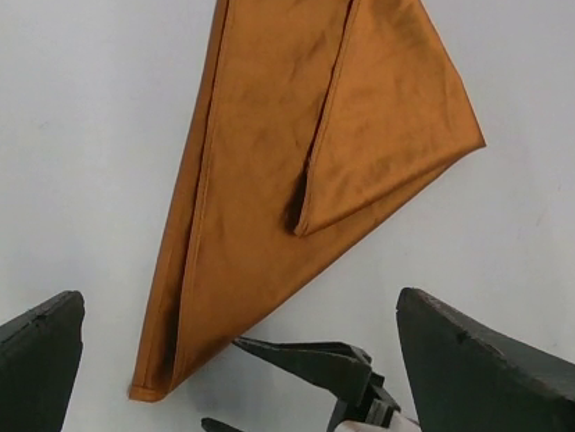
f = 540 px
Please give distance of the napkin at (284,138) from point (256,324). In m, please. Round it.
0.15 meters
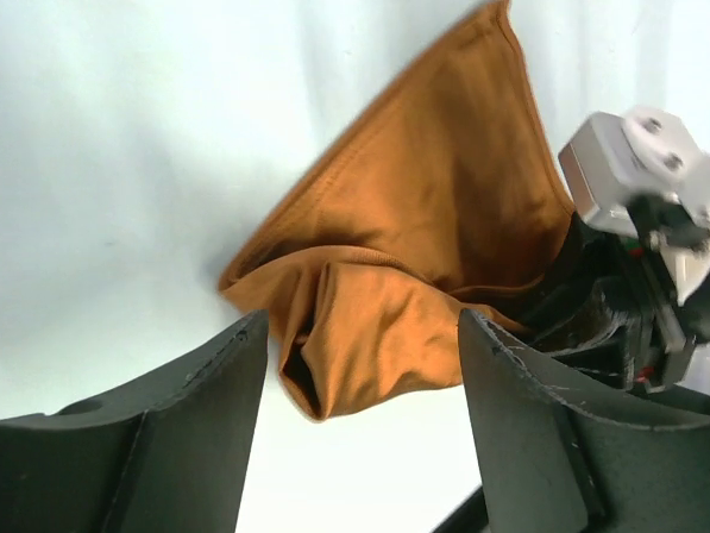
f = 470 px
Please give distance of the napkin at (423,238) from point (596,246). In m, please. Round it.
0.09 meters
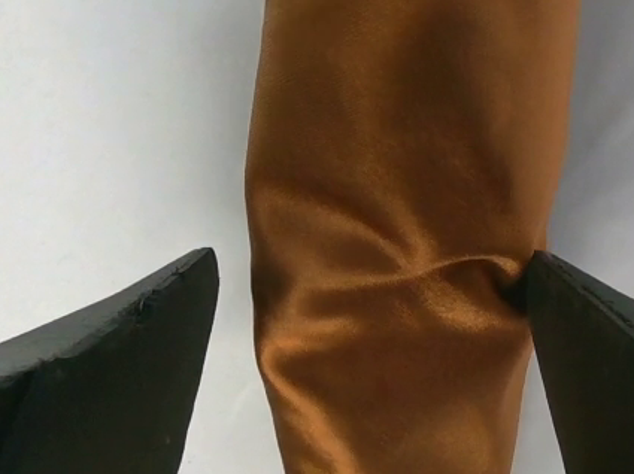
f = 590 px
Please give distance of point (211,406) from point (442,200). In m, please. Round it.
0.13 meters
